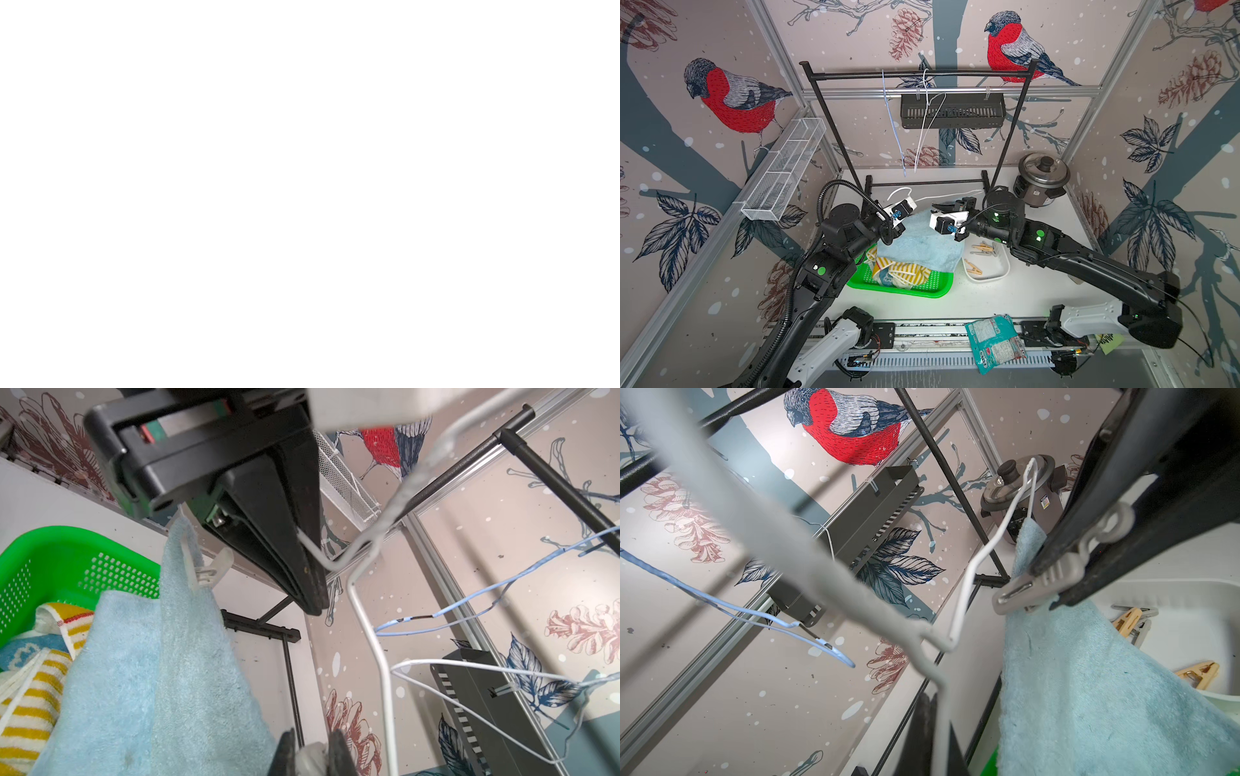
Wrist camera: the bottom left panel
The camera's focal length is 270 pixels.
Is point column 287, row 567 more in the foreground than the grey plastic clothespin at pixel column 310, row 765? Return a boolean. false
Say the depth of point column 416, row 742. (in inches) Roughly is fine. 23 inches
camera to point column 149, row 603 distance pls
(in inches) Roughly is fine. 11 inches
